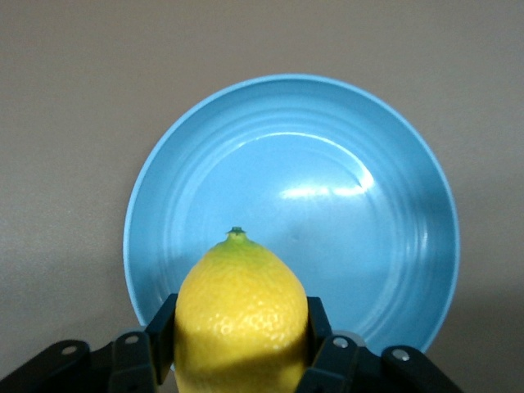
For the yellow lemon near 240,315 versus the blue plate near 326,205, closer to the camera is the yellow lemon.
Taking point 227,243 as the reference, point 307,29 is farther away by 6.9 cm.
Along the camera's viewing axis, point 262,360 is 11.7 cm out.
